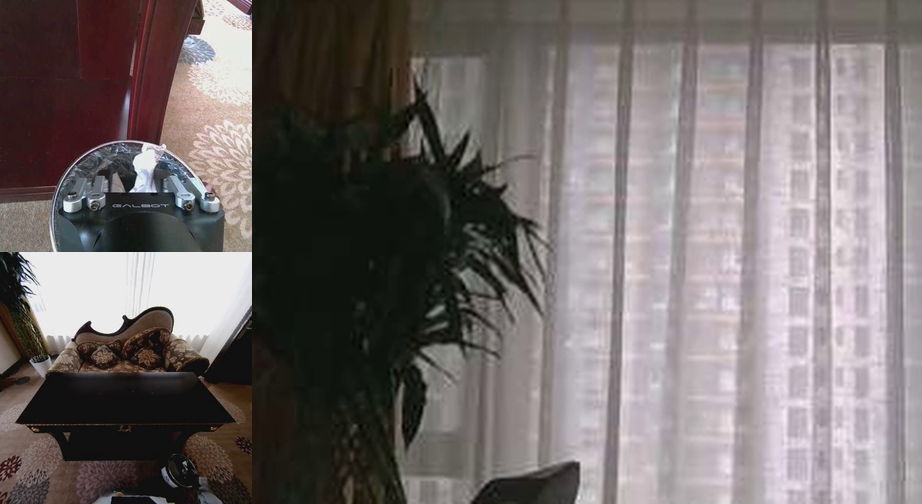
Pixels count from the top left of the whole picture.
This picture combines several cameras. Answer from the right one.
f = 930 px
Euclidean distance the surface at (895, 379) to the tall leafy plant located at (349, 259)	1.41 meters
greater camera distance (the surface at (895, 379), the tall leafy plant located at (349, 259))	the surface at (895, 379)
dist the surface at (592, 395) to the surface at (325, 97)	1.09 meters
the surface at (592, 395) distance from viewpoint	2.56 meters
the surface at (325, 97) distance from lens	2.69 meters
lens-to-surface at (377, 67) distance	2.69 meters
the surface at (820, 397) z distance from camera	2.43 meters
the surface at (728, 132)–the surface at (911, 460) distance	1.04 meters
